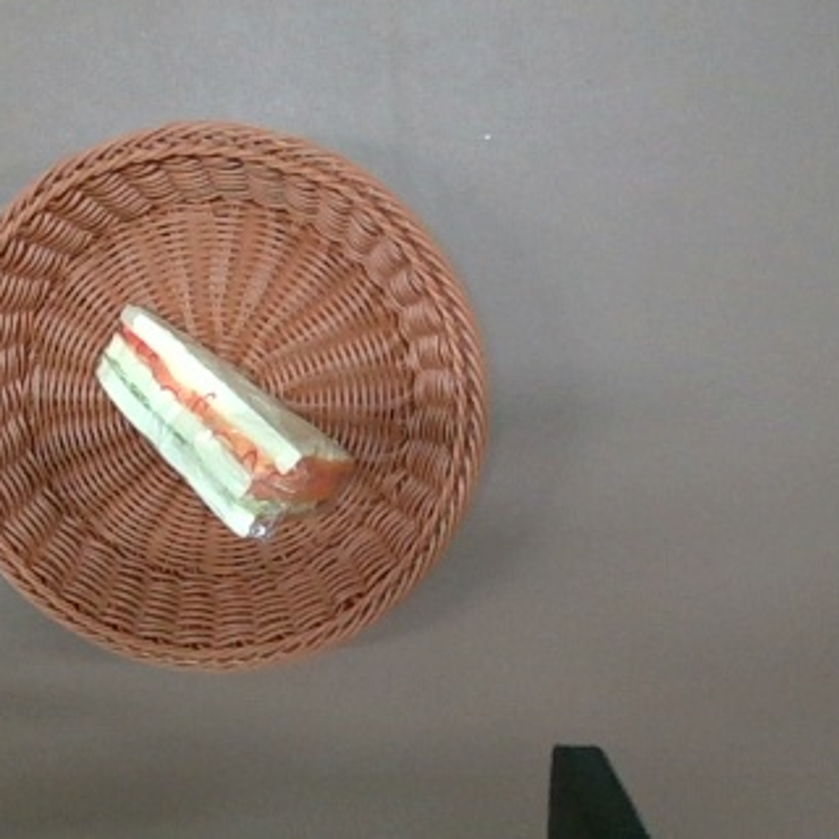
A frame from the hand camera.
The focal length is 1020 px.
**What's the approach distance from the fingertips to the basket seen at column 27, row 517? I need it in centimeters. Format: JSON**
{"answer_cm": 40.4}

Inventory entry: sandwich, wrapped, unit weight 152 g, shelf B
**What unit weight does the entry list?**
The entry lists a unit weight of 152 g.

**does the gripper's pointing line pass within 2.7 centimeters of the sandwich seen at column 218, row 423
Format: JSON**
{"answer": false}

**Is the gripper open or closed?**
Can't tell from this view

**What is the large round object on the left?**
It is a brown wicker basket.

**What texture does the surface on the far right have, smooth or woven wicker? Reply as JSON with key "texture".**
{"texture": "smooth"}

